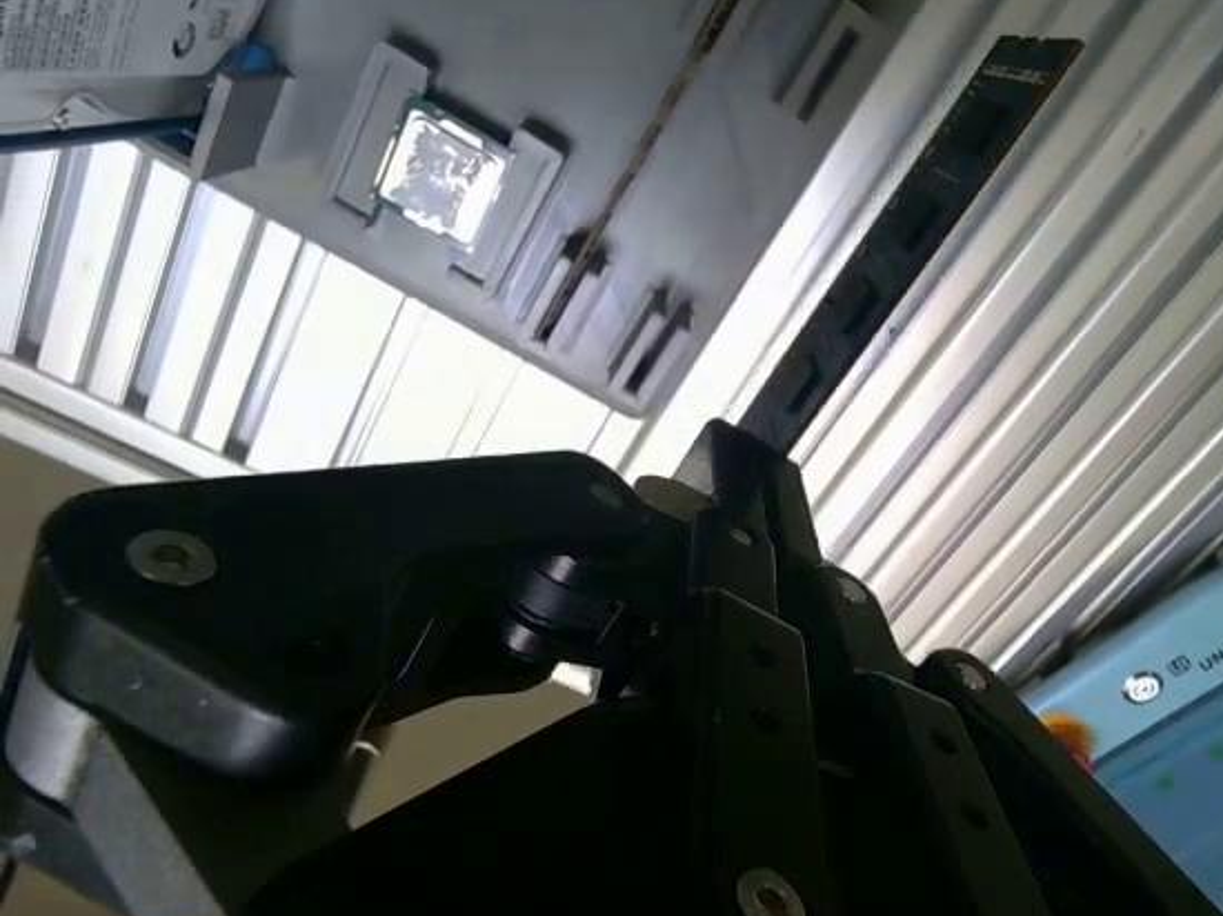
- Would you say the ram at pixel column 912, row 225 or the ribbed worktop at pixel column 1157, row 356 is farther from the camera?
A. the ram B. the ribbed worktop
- B. the ribbed worktop
